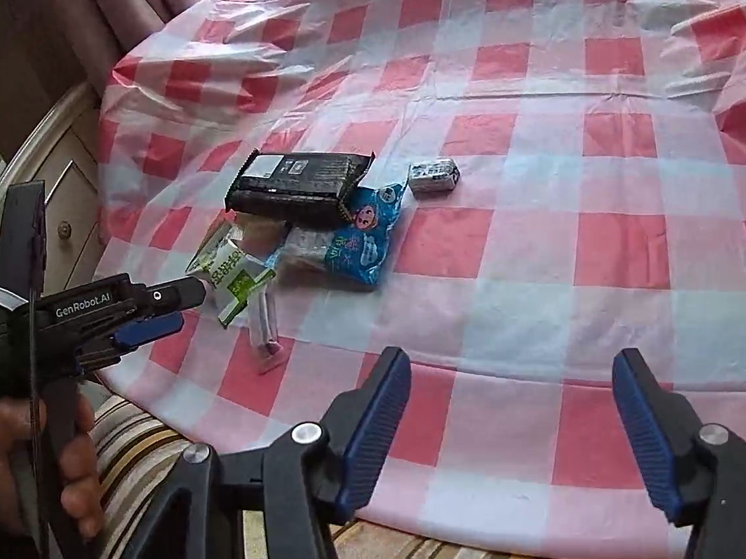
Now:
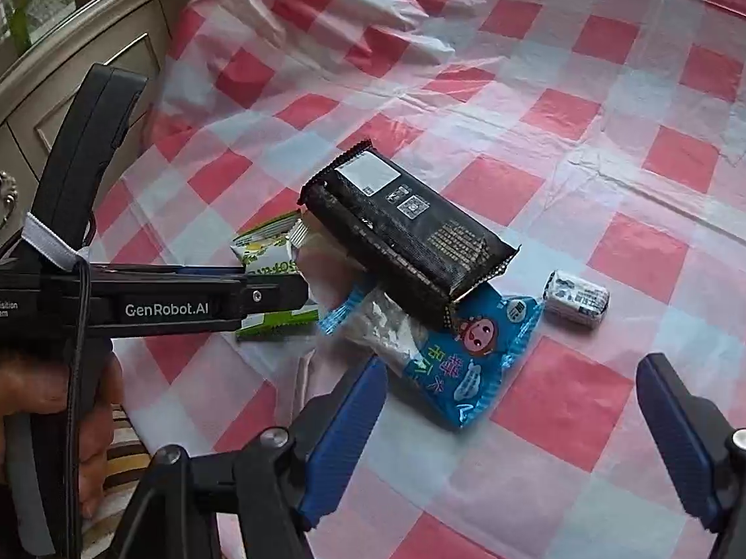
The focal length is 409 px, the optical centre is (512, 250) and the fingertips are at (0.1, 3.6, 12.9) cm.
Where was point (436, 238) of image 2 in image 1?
[318, 174]
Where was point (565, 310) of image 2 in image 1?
[425, 184]
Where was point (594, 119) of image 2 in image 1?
[427, 66]
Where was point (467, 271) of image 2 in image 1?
[343, 180]
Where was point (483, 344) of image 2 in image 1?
[369, 221]
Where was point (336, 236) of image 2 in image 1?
[259, 214]
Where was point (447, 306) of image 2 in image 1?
[338, 206]
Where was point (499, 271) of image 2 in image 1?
[365, 172]
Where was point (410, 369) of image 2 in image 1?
[327, 258]
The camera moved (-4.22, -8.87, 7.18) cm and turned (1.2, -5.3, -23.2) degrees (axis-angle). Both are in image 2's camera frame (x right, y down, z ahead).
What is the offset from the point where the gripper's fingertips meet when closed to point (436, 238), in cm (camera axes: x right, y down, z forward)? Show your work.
In image 1: (318, 174)
Lens distortion: too large to triangulate
Estimated depth ~ 20.7 cm
Right of the camera = (x - centre x) * depth / focal length = (436 - 512) * 20.7 / 409 = -3.8 cm
Down from the camera = (y - centre y) * depth / focal length = (238 - 250) * 20.7 / 409 = -0.6 cm
Offset = (right, down, depth) - fingertips = (-3.8, -0.6, 20.7) - (0.1, 3.6, 12.9) = (-3.9, -4.2, 7.8) cm
Between the fingers? no
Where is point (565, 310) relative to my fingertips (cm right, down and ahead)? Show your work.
In image 1: (425, 184)
Lens distortion: small
With the camera's turn undone = (425, 184) rotated by (-1.2, 5.3, 23.2) degrees = (494, 172)
Disparity in y = 172 - 310 = -138 px
Pixels from centre = 172 - 250 = -78 px
Depth = (focal length * move down - pixels from centre * move ahead) / disparity = (409 * (-8.87) - (-78) * 7.18) / (-138) = (-3627.83 - (-560.04)) / (-138) = -3067.79 / (-138) = 22.2 cm
Right of the camera = (x - centre x) * depth / focal length = (565 - 512) * 22.2 / 409 = 2.9 cm
Down from the camera = (y - centre y) * depth / focal length = (310 - 250) * 22.2 / 409 = 3.3 cm
Offset = (right, down, depth) - fingertips = (2.9, 3.3, 22.2) - (0.1, 3.6, 12.9) = (2.8, -0.3, 9.3) cm
Between the fingers? no
